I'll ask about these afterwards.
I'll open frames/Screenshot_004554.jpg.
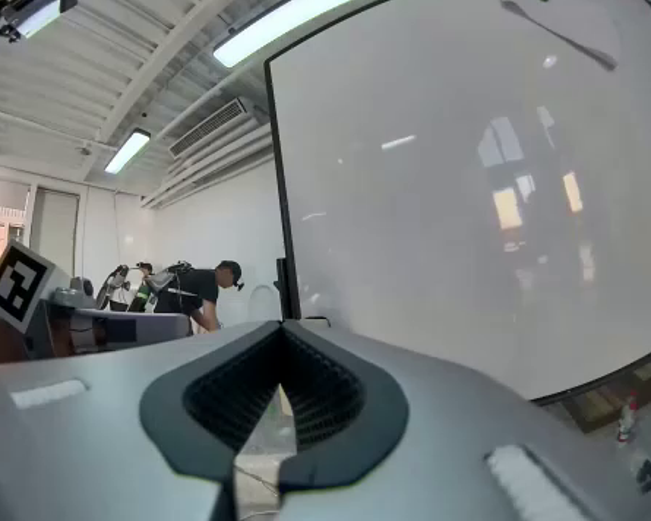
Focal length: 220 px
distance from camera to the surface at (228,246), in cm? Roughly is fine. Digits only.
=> 282
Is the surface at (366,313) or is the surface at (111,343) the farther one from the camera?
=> surface at (366,313)
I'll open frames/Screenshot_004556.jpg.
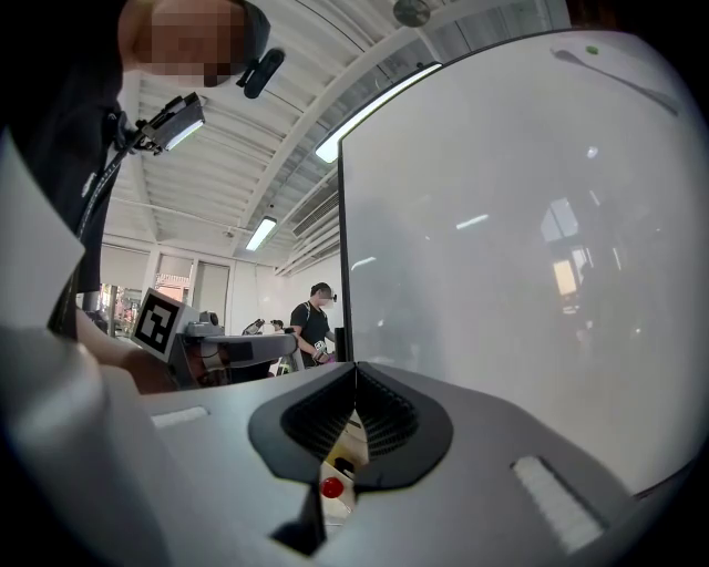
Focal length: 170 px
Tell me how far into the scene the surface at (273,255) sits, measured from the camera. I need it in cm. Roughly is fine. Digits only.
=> 367
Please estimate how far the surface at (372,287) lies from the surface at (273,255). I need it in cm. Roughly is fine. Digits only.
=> 398
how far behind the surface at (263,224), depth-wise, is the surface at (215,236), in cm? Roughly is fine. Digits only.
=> 46
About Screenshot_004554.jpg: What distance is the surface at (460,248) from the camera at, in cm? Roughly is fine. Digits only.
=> 34
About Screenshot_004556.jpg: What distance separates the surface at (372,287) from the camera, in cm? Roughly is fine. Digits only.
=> 29
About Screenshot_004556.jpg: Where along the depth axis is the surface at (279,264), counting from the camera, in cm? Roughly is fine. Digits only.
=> 381
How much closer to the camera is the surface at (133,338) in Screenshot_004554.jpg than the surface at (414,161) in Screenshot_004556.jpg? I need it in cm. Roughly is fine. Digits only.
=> 12
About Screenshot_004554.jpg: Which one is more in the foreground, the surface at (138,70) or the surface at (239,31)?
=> surface at (239,31)
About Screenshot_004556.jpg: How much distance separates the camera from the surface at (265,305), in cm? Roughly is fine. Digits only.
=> 376
